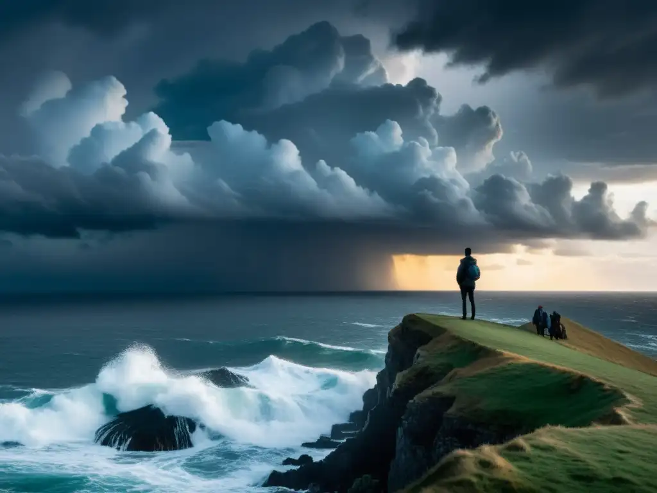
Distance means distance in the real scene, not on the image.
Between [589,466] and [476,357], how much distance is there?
36.3 ft

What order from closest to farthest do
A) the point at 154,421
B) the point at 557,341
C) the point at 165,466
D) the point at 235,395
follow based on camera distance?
1. the point at 557,341
2. the point at 165,466
3. the point at 154,421
4. the point at 235,395

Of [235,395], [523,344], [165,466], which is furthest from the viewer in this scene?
[235,395]

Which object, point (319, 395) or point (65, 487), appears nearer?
point (65, 487)

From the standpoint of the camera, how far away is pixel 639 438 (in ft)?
29.4

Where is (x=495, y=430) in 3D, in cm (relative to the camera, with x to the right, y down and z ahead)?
(412, 453, 1258)

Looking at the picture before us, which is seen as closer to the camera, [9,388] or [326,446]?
[326,446]

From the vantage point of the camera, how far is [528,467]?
7.60 m

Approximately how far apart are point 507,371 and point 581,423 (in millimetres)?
3960

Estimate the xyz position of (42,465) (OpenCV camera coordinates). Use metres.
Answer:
(-16.72, 12.78, 29.84)

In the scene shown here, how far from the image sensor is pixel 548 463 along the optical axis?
775 centimetres

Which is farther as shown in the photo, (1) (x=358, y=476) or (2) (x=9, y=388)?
(2) (x=9, y=388)

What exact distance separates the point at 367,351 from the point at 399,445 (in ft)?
201

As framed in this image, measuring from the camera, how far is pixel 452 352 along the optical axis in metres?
19.9

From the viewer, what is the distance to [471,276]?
74.5 feet

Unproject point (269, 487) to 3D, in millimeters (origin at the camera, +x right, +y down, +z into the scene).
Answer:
(-3035, 12454, 26375)

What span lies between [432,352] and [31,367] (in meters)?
66.1

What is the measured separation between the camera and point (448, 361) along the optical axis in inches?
758

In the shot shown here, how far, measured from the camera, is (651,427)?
9648 mm

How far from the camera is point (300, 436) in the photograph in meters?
37.8

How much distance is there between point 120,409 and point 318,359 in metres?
37.4

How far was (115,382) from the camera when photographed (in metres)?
45.6

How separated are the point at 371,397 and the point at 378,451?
683 inches
